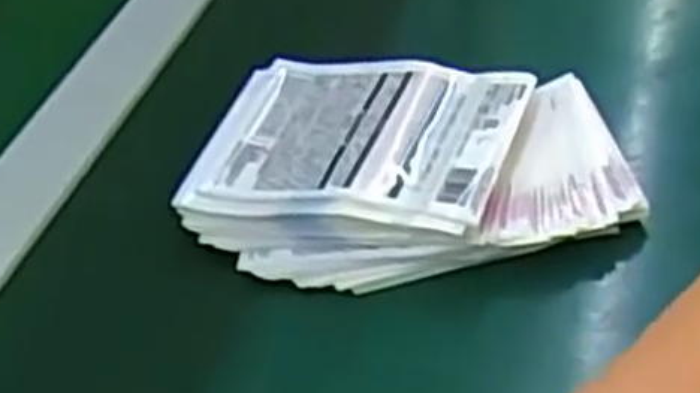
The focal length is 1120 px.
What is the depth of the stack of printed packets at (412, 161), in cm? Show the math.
Endpoints: (172, 197), (647, 197)
Physical size ≈ 22.7 cm
Size in pixels = 647 - 172 = 475 px
Depth = focal length · physical size / size in pixels = 1120 · 22.7 / 475 = 53.5 cm
